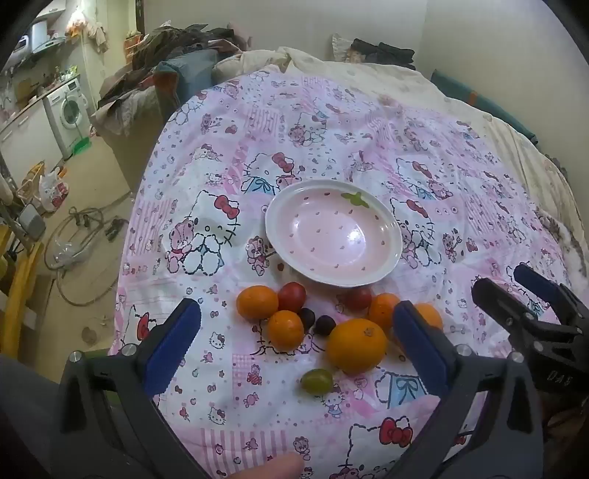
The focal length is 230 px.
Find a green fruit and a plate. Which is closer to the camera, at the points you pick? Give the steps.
Green fruit: pixel (316, 381), depth: about 18.3 cm
Plate: pixel (328, 228), depth: about 34.1 cm
Compare the depths: 18.3 < 34.1
Answer: green fruit
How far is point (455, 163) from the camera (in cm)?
50.0
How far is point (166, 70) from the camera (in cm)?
32.0
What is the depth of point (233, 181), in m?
0.363
